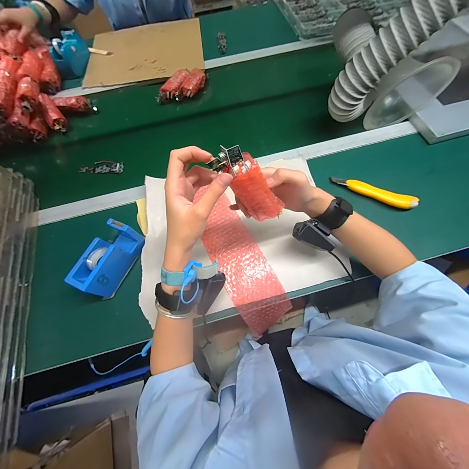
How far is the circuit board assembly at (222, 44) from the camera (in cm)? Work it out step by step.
Edges: (220, 31), (223, 54)
Real size across the view ≈ 8.0 cm
Apparent size = √((223 − 220)² + (54 − 31)²) = 23 px
Focal length ≈ 210 px
Distance from the camera = focal length × real size / apparent size = 210 × 8.0 / 23 = 73.0 cm
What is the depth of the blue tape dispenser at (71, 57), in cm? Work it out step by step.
Edges: (69, 29), (69, 79)
Real size across the view ≈ 15.9 cm
Apparent size = 79 − 29 = 50 px
Distance from the camera = focal length × real size / apparent size = 210 × 15.9 / 50 = 66.8 cm
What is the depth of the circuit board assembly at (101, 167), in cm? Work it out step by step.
Edges: (80, 168), (123, 168)
Real size across the view ≈ 11.1 cm
Apparent size = 123 − 80 = 43 px
Distance from the camera = focal length × real size / apparent size = 210 × 11.1 / 43 = 54.2 cm
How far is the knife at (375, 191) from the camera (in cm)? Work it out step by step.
Edges: (330, 180), (418, 205)
Real size across the view ≈ 19.5 cm
Apparent size = √((418 − 330)² + (205 − 180)²) = 91 px
Distance from the camera = focal length × real size / apparent size = 210 × 19.5 / 91 = 45.0 cm
